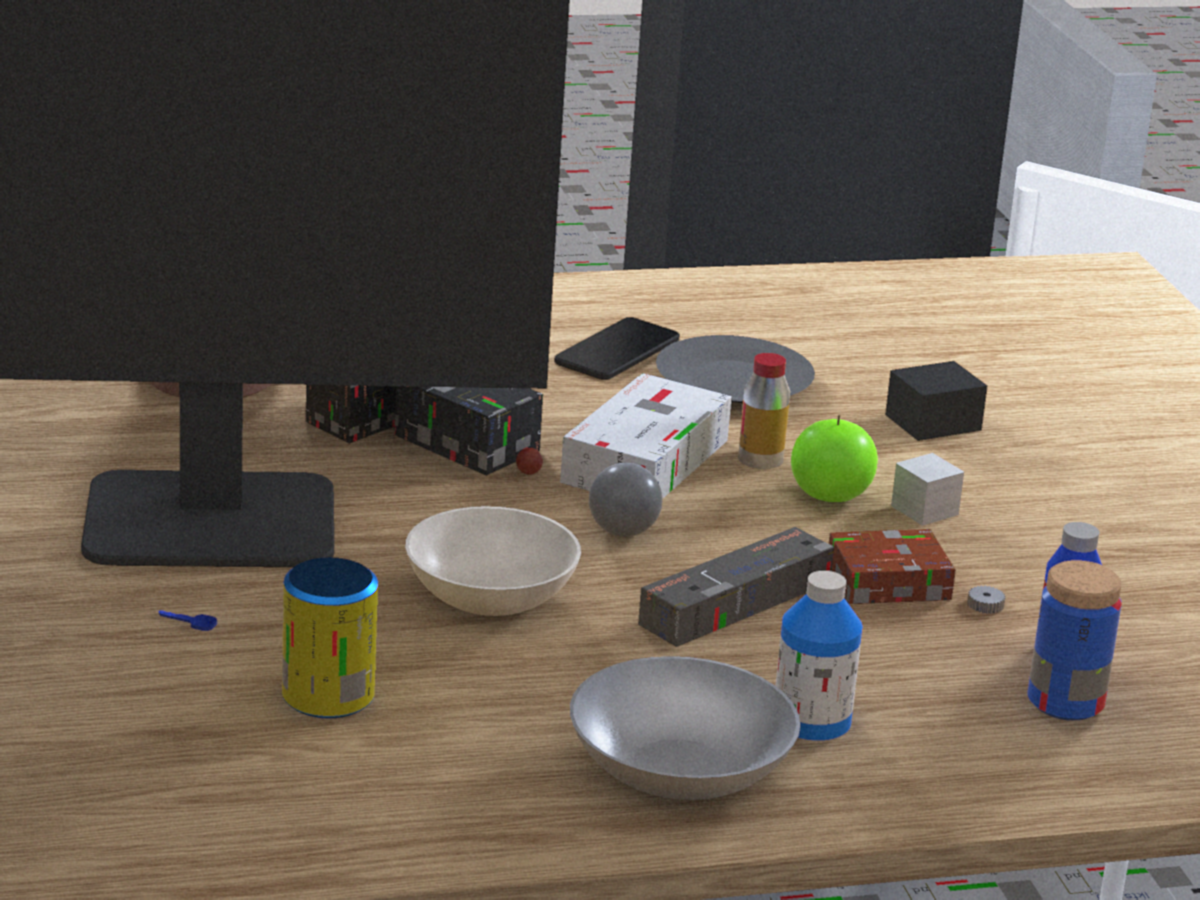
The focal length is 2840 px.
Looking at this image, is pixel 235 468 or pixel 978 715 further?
pixel 235 468

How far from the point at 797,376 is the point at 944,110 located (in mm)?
1140

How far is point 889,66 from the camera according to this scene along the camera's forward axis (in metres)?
3.861

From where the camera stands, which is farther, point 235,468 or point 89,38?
point 235,468

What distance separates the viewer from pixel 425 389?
2.676 m

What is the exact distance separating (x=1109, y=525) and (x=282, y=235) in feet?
2.685

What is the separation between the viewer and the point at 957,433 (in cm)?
280.1

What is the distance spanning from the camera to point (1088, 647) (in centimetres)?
228.5

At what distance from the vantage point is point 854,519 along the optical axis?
2.624 metres

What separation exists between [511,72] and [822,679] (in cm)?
57.2

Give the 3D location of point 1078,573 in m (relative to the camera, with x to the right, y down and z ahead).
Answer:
(0.387, 0.100, 2.297)

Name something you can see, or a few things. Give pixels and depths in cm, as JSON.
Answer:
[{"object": "gear", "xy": [986, 599], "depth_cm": 247.8}, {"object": "box", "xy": [648, 432], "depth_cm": 265.1}]

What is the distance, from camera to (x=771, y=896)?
3.720 metres

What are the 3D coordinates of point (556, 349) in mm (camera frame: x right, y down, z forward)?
(-45, -104, 2929)

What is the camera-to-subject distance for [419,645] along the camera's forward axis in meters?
2.367

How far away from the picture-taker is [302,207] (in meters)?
2.412

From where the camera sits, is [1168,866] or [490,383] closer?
[490,383]

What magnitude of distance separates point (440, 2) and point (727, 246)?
161.2 centimetres
